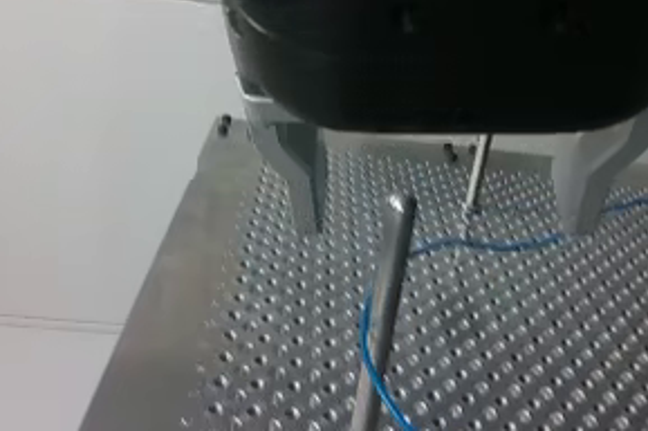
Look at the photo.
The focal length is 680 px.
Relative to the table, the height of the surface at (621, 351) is 0.0 cm.
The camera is 26.8 cm above the table.
